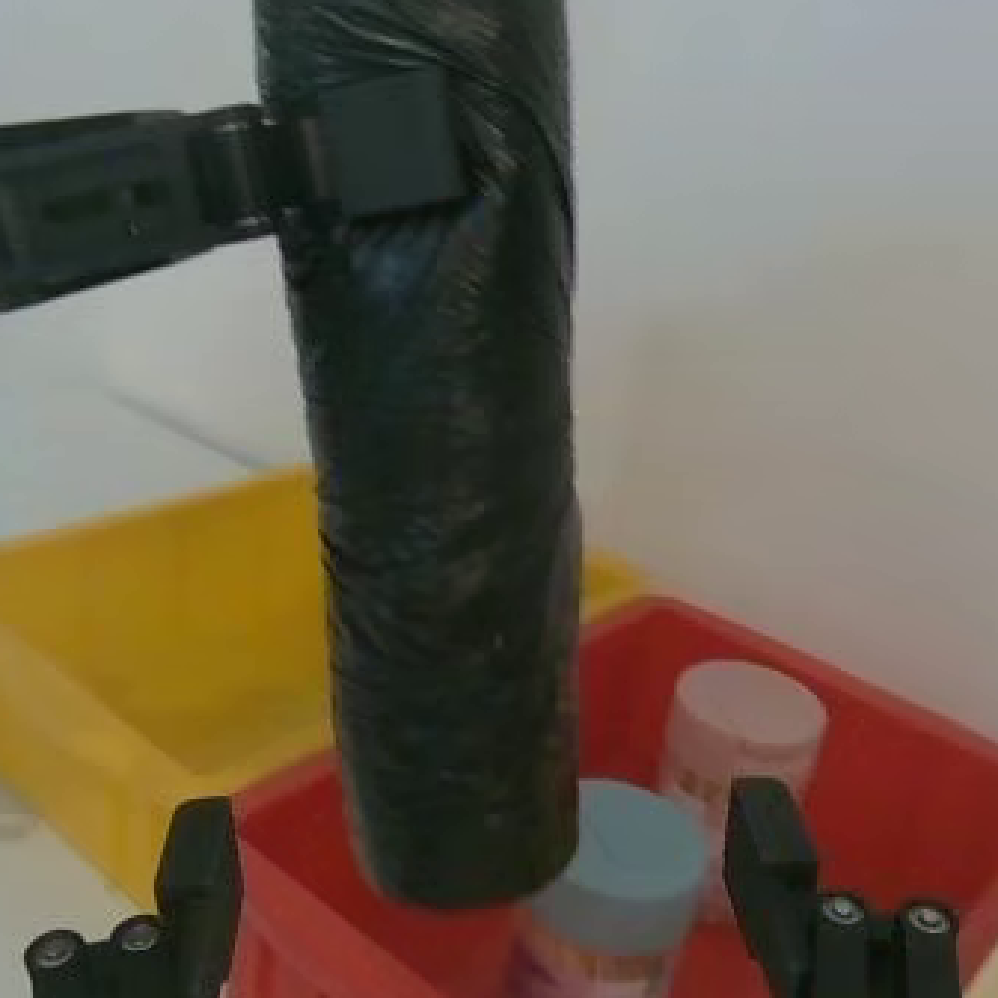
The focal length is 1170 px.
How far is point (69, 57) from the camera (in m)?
0.746
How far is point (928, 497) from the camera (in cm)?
45.0
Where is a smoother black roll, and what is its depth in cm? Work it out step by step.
Pixel: (426, 316)
Opposite edges: (310, 428), (568, 417)
Apparent size = sqrt((568 - 310)^2 + (428 - 417)^2) = 258 px
Actual size: about 4.1 cm
Distance from the camera = focal length * actual size / apparent size = 1170 * 4.1 / 258 = 18.6 cm
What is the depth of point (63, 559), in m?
0.459
